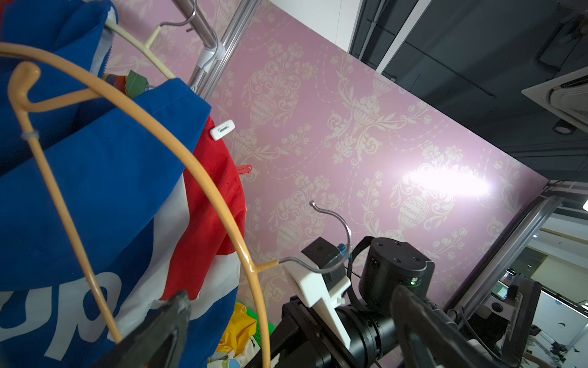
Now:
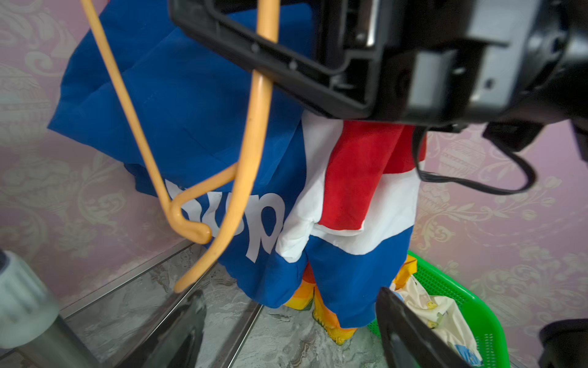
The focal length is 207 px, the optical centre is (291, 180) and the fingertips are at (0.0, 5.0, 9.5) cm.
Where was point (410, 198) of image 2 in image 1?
[234, 267]
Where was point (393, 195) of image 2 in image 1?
[221, 269]
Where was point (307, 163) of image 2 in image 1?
[154, 249]
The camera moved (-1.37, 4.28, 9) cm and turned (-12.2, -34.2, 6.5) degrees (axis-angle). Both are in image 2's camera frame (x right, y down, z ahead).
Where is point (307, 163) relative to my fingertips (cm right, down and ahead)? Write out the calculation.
Match in image 1: (154, 249)
Lens distortion: small, but non-square pixels can throw off triangulation
Depth ≈ 22.1 cm
Right of the camera = (x - centre x) * depth / focal length = (307 - 291) * 22.1 / 207 = 1.7 cm
Down from the camera = (y - centre y) * depth / focal length = (163 - 180) * 22.1 / 207 = -1.8 cm
From the fingertips = (right, down, depth) - fingertips = (1.7, -1.8, 22.1) - (0.0, 5.0, 9.5) = (1.7, -6.8, 12.6) cm
Between the fingers? no
